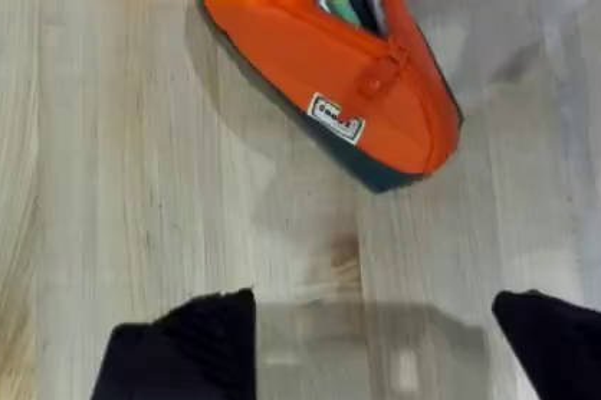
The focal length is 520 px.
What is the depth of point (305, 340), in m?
0.349
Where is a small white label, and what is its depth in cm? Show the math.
Location: (324, 110)
Opposite edges: (310, 103), (361, 134)
Size in the image = √((361 - 310)² + (134 - 103)²) = 60 px
Physical size ≈ 3.7 cm
Depth = focal length · physical size / size in the image = 520 · 3.7 / 60 = 32.1 cm
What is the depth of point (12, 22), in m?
0.404
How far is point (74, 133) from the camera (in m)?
0.386
